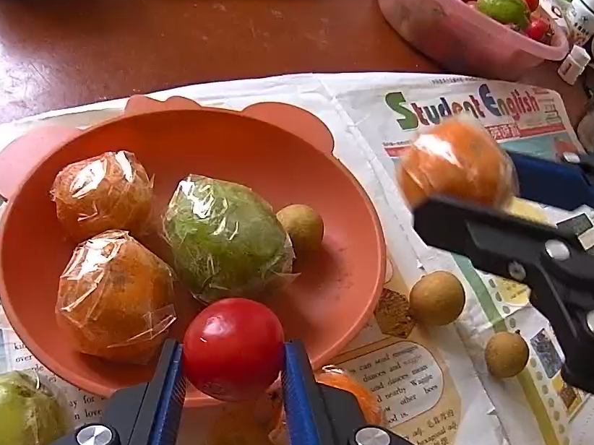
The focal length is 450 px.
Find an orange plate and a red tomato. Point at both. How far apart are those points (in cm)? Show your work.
Orange plate: pixel (269, 147), depth ≈ 21.1 cm
Red tomato: pixel (233, 346), depth ≈ 11.4 cm
Difference across the image ≈ 7.7 cm
Depth difference = 21.1 - 11.4 = 9.7 cm
Total distance = √(difference across the image² + depth difference²) = √(7.7² + 9.7²) = 12.4 cm
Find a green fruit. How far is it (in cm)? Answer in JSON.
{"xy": [498, 3], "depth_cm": 28.1}
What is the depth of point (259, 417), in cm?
16.3
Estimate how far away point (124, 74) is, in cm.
25.5
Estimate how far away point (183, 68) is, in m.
0.267
